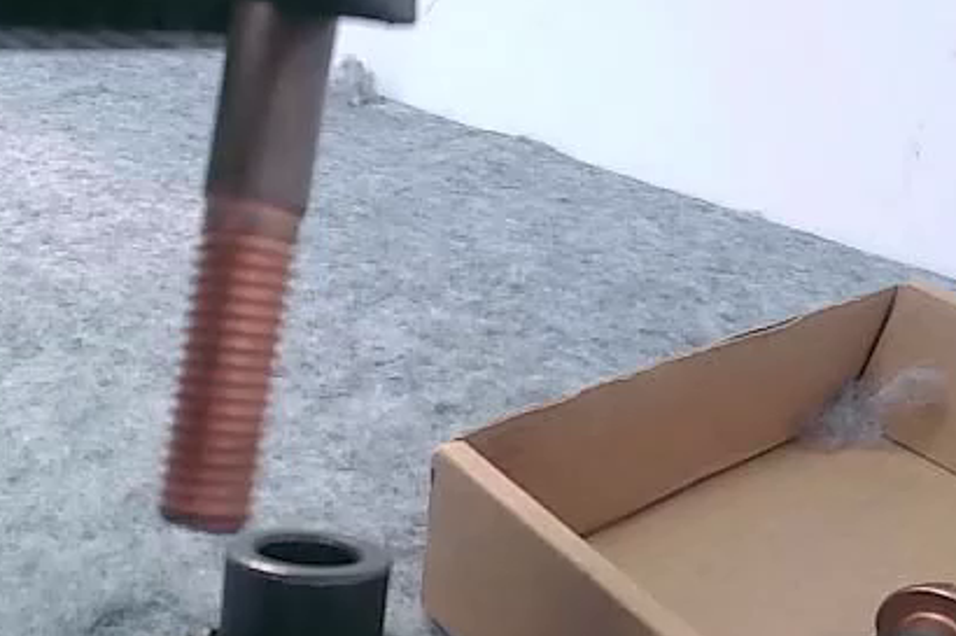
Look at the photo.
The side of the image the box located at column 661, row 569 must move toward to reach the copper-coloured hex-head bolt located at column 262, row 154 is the left.
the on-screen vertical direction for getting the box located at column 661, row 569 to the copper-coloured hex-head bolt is up
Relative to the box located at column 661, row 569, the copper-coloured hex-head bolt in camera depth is closer.
